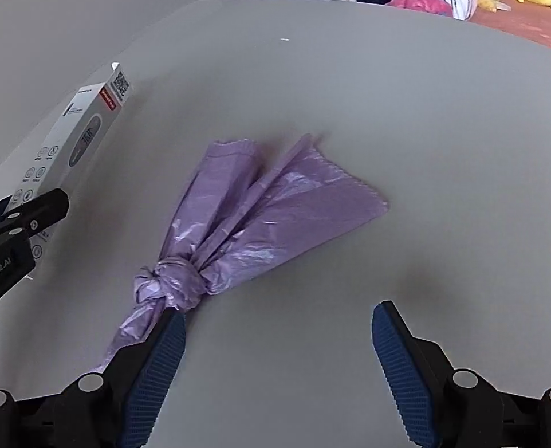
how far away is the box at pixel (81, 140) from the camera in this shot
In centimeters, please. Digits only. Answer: 20.3
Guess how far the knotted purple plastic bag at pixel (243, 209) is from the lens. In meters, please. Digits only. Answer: 0.168
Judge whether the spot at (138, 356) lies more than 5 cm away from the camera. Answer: yes
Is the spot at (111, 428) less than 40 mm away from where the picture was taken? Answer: no
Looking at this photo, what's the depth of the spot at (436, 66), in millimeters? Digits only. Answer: 227
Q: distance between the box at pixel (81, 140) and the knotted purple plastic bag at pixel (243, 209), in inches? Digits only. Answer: 5.0
